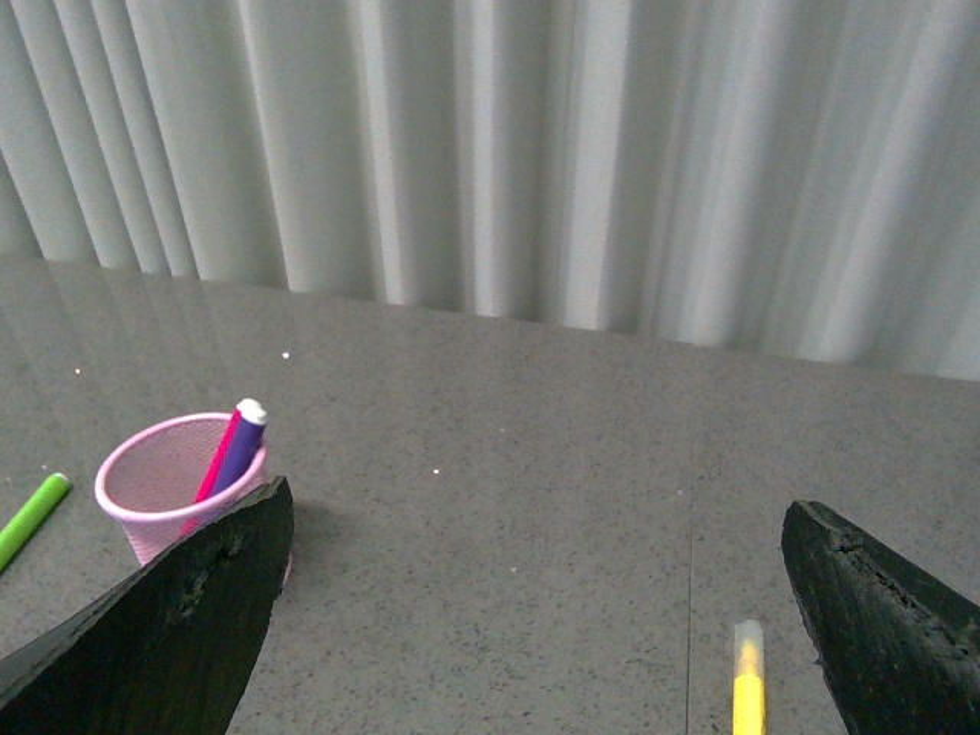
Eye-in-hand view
**Question:** From what the wrist cam shows, up or down to be dead-on the yellow marker at pixel (x=748, y=680)?
**Answer:** down

**Question:** Which side would I find the yellow marker at pixel (x=748, y=680) on relative to my fingers, left or right?
**Answer:** right

**Question:** Estimate how far from the lens the yellow marker at pixel (x=748, y=680) is. Measure in centimeters.
**Answer:** 31.7

**Question:** Is the gripper going to be short of the cup at pixel (x=176, y=490) even after moving 8.7 cm in the direction it points? Return a boolean.
**Answer:** true

**Question:** Which way should I jog the tool to line it up with the cup at pixel (x=176, y=490), left or right?
**Answer:** left

